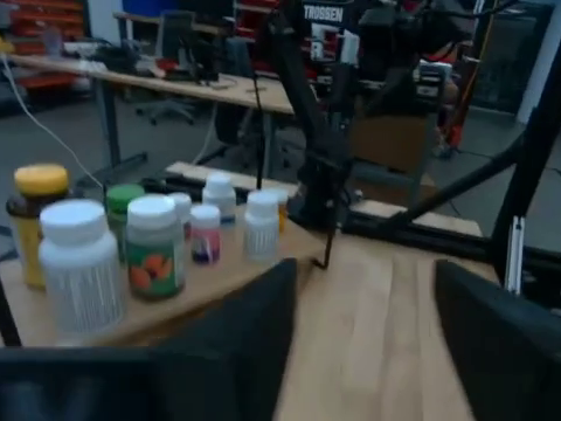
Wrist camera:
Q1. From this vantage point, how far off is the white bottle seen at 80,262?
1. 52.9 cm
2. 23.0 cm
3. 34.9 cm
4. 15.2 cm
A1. 3

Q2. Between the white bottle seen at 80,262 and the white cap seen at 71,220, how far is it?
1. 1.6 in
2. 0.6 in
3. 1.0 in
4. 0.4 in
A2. 1

